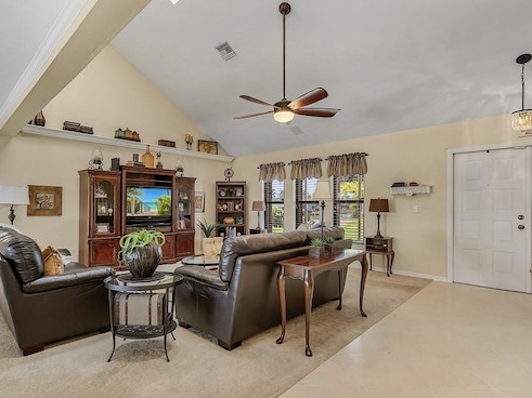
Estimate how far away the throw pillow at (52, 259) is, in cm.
292.2
